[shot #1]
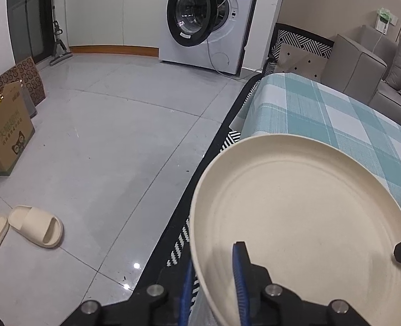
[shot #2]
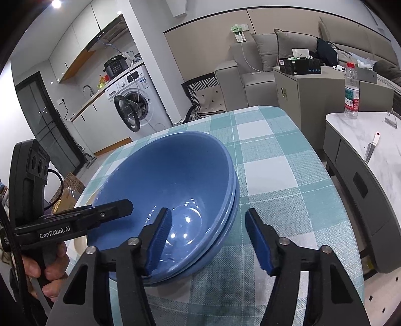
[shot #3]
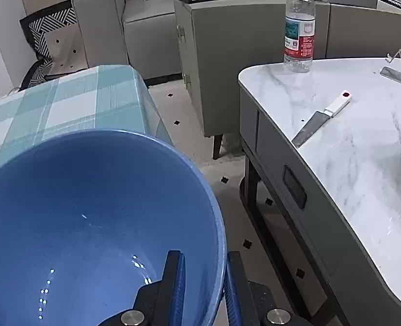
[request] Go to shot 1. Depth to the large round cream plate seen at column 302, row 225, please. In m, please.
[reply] 0.149
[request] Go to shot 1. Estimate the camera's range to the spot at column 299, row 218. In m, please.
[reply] 0.153
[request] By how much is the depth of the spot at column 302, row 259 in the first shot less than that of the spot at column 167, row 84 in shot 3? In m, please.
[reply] 1.274
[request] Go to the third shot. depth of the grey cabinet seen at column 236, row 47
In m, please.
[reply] 0.693
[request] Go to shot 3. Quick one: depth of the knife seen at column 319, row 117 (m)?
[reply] 0.483
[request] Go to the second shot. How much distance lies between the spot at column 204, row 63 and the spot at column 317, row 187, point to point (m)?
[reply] 1.948
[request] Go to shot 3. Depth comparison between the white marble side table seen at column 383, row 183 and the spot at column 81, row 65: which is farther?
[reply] spot at column 81, row 65
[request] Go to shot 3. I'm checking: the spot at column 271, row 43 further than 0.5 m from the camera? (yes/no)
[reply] Yes
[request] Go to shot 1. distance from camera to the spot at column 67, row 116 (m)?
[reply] 1.010
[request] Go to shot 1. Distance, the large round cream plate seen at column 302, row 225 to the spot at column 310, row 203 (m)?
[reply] 0.025
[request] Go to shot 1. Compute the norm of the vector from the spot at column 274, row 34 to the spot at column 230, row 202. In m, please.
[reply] 1.938
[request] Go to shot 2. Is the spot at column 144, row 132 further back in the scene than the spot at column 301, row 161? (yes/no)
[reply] Yes
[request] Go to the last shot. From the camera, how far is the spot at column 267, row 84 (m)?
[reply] 0.590
